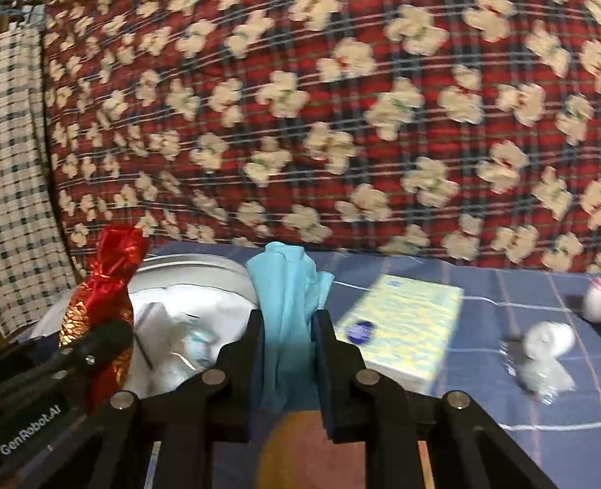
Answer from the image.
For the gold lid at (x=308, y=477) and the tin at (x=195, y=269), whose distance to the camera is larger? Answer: The tin
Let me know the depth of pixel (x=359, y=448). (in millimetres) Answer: 139 mm
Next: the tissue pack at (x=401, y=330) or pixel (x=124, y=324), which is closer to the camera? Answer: Pixel (x=124, y=324)
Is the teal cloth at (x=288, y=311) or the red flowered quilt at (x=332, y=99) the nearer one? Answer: The teal cloth
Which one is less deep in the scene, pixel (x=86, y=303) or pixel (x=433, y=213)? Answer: Pixel (x=86, y=303)
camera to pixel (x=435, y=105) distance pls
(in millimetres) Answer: 333 mm
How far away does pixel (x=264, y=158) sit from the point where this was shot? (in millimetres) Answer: 452 mm
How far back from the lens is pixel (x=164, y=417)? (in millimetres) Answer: 65 mm
